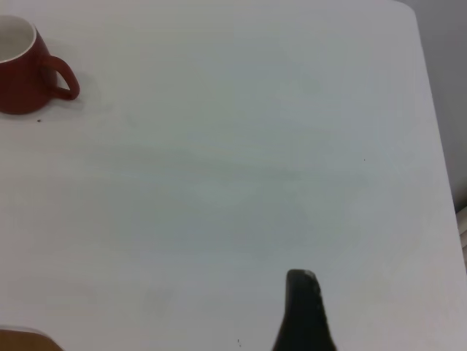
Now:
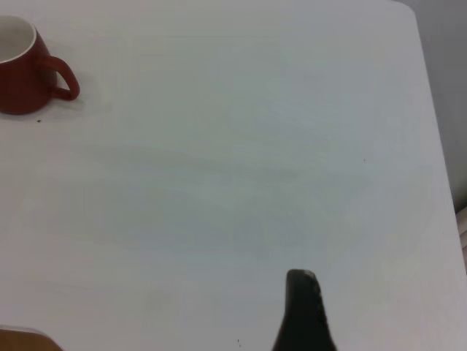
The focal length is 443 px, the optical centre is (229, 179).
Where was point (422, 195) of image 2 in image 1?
[422, 195]
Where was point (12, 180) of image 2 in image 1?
[12, 179]
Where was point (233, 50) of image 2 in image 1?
[233, 50]
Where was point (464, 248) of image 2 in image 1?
[464, 247]
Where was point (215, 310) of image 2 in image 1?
[215, 310]
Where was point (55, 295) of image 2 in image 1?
[55, 294]
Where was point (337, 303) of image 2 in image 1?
[337, 302]
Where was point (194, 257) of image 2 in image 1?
[194, 256]
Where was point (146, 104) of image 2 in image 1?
[146, 104]
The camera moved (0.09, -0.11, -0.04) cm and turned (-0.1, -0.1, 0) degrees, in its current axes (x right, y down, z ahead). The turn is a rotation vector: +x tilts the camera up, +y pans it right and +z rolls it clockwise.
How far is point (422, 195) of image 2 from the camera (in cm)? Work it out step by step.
In image 1: (422, 195)
Lens distortion: small
Corrected for the turn = (422, 195) rotated by (0.1, 0.1, 0) degrees = (423, 194)
Shift in x = 423 - 422 = 1 px, too small to triangulate
Depth by eye ≈ 55.6 cm
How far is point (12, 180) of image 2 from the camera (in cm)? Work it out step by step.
In image 1: (12, 179)
Lens distortion: small
Corrected for the turn = (12, 179) rotated by (0.1, 0.1, 0) degrees = (13, 178)
Shift in y = 178 - 180 = -2 px, too small to triangulate
Depth by eye ≈ 50.9 cm
